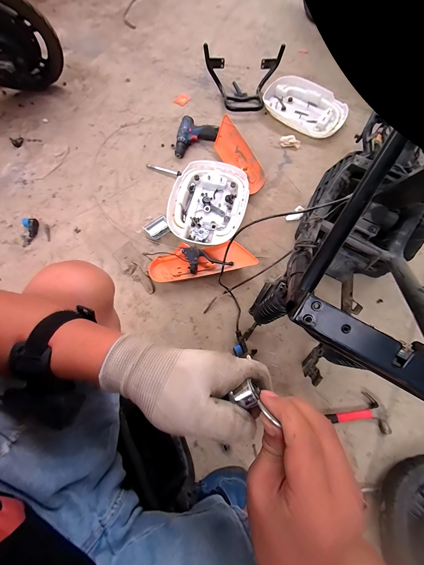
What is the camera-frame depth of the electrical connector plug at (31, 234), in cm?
80.4
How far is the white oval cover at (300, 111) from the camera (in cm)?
105.9
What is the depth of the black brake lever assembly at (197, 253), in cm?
76.0
